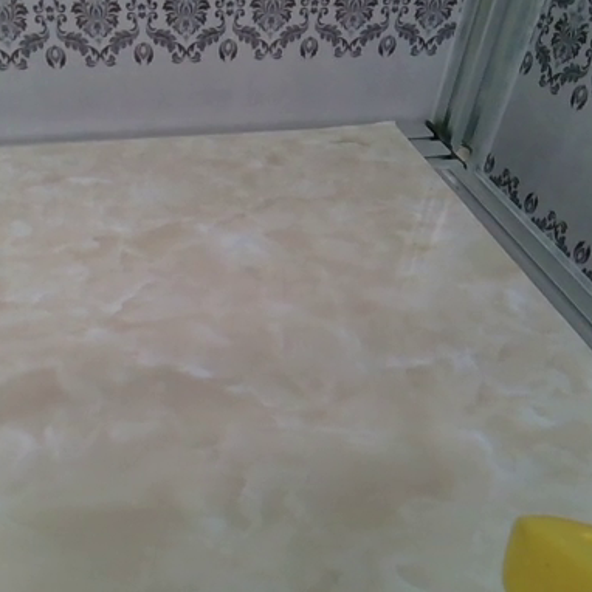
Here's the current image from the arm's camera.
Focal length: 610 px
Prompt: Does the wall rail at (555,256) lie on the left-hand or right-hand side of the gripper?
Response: Right for the wall rail at (555,256).

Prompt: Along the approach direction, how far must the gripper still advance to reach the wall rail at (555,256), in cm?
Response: About 31.3 cm.

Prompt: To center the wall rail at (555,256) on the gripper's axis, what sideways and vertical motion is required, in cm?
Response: You'd move 23.5 cm right and 6.8 cm down.

